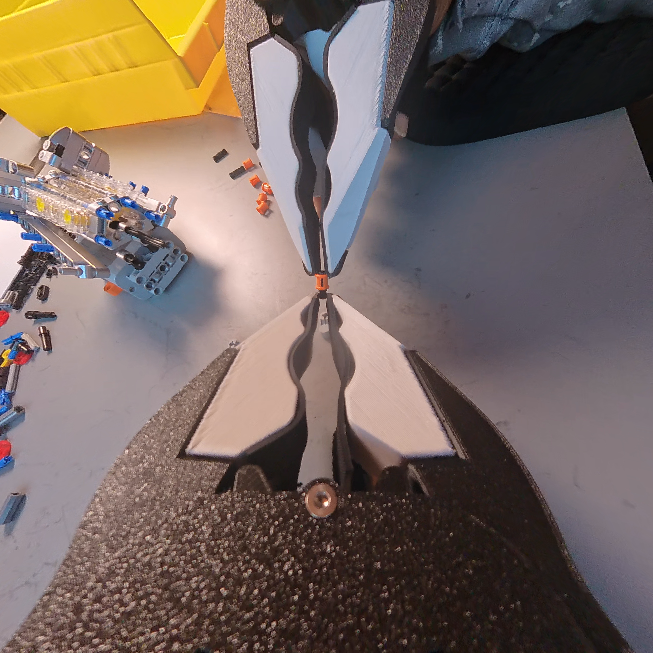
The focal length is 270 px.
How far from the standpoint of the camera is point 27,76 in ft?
0.94

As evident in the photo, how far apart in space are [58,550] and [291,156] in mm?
254

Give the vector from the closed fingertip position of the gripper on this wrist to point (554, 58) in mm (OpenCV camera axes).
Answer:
(161, -176, 42)

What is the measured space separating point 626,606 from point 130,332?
30.5 cm

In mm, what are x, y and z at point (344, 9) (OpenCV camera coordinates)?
(8, -134, 116)

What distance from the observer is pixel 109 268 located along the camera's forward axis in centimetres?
19.5

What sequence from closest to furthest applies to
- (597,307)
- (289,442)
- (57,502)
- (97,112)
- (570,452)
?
(289,442)
(570,452)
(597,307)
(57,502)
(97,112)

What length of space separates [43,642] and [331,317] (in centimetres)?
10.7

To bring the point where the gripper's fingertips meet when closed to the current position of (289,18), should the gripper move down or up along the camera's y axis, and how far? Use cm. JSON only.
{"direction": "up", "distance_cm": 11.8}

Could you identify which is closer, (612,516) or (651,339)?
(612,516)

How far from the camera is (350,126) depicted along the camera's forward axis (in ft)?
0.38

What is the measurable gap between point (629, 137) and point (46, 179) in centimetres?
39.8

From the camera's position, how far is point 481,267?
170 mm

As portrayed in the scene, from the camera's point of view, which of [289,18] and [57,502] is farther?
[57,502]

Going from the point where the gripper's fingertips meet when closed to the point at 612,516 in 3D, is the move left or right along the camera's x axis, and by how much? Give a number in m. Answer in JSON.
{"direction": "right", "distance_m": 0.120}

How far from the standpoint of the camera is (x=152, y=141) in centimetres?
31.0

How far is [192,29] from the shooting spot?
0.26 m

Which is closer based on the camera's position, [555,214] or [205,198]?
[555,214]

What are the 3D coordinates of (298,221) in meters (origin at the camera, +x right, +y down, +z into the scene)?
(-0.014, -0.052, 0.134)

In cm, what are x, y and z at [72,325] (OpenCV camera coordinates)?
(-21.0, 0.0, 22.7)

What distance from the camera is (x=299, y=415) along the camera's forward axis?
0.07 m

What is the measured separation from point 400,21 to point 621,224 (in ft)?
0.55

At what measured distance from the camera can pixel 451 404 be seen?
0.08 m

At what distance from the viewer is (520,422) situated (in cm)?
13.5

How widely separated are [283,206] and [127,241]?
0.401ft

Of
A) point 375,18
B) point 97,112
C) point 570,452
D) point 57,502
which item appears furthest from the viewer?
point 97,112

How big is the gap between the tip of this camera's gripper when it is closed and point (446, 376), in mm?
78
